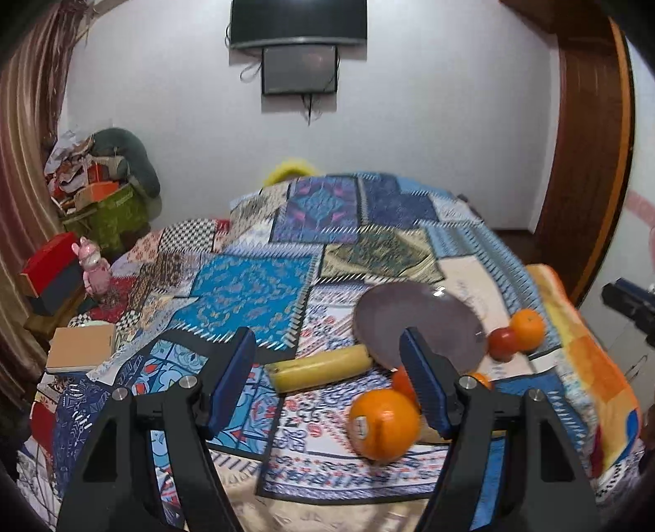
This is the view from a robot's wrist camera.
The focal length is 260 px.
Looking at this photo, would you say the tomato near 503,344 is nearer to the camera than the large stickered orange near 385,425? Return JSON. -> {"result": false}
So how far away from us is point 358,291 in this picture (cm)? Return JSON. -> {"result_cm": 39.1}
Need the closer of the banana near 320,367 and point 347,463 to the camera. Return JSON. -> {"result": "point 347,463"}
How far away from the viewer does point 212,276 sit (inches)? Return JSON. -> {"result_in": 19.2}
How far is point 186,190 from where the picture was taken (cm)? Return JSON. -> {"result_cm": 135.0}
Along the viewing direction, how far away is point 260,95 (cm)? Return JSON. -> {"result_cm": 113.0}
